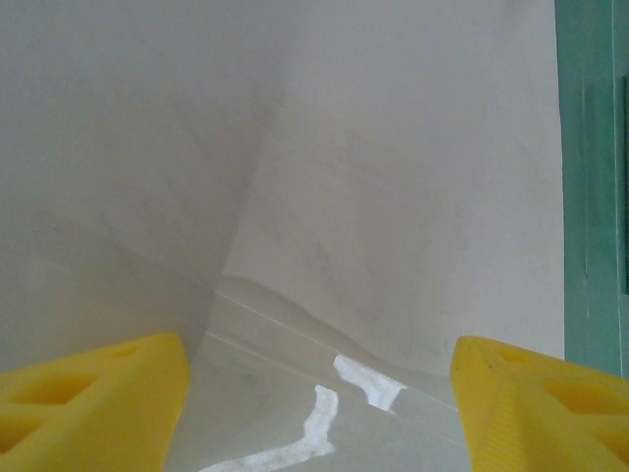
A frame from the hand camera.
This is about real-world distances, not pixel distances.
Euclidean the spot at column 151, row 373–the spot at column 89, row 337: 16 mm
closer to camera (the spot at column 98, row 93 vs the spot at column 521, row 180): The spot at column 98, row 93
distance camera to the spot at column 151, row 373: 79 mm
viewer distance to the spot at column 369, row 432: 112 mm
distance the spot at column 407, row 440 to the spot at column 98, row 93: 126 mm
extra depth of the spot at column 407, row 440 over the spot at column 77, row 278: 37 mm
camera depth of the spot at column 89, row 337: 82 mm
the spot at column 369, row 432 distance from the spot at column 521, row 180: 100 mm
